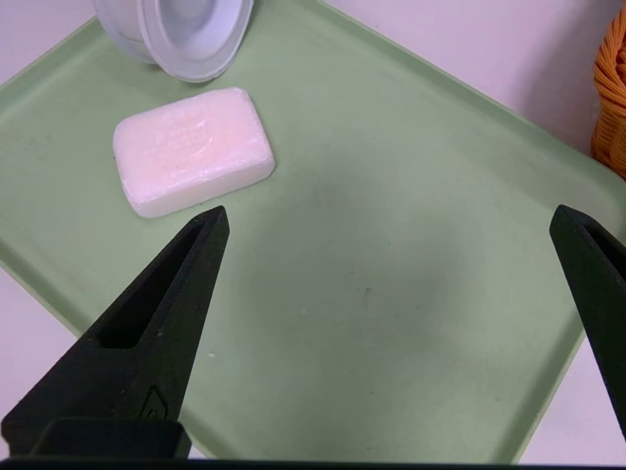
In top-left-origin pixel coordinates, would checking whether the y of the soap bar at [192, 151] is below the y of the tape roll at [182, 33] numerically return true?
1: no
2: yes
1
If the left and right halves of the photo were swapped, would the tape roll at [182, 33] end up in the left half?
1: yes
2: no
2
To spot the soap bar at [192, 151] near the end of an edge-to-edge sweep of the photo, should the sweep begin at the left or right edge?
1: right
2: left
1
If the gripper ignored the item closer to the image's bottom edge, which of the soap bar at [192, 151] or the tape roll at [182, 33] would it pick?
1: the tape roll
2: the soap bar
1
